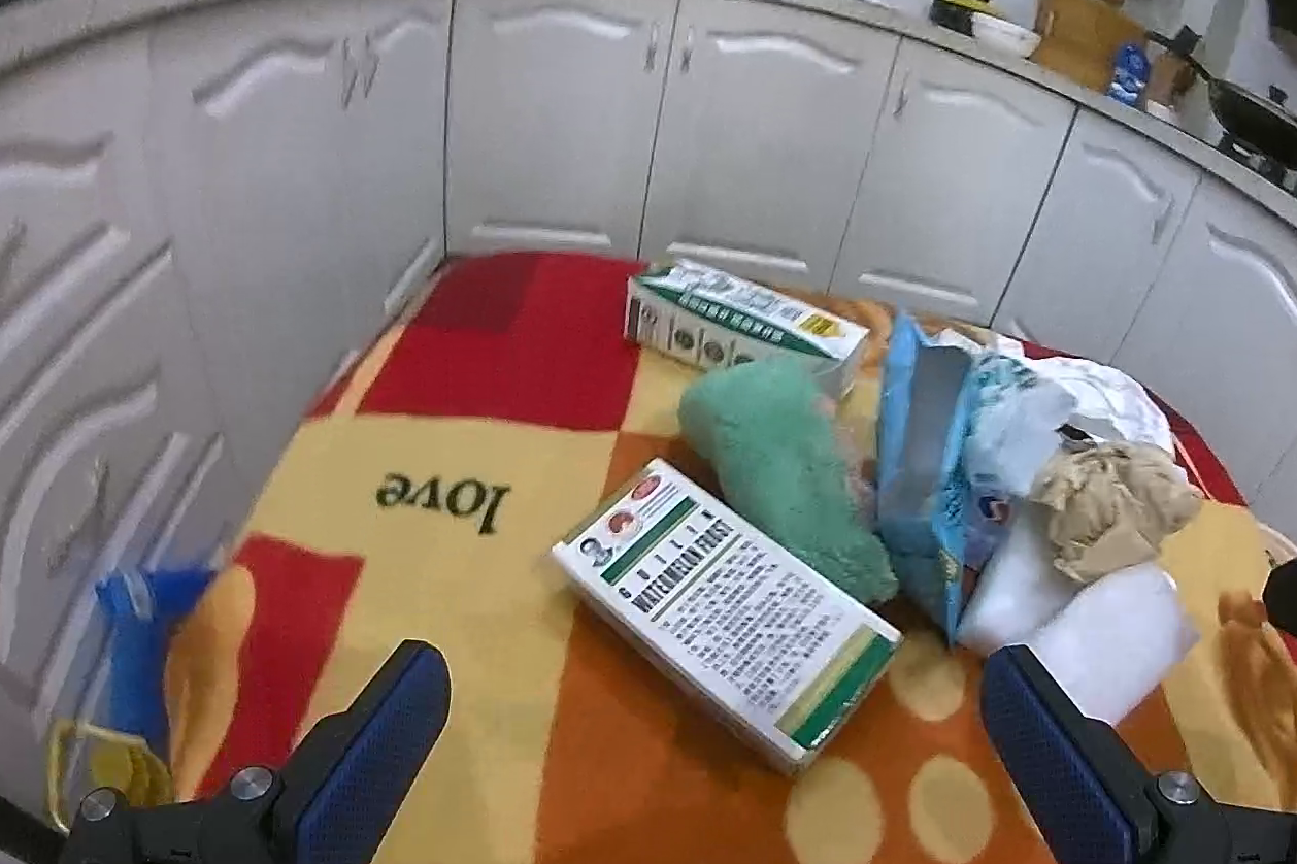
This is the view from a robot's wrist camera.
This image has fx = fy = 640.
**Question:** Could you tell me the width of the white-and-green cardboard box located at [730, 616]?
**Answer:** Something like 5.3 cm.

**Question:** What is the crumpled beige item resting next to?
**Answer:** It is next to an opened blue packet and some white crumpled material.

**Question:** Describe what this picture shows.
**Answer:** A gripper reaches over a table with a colourful patterned cloth holding boxes, a fluffy green item, a blue packet and crumpled scraps, with white kitchen cabinets behind.

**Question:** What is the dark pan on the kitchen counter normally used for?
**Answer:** Cooking food

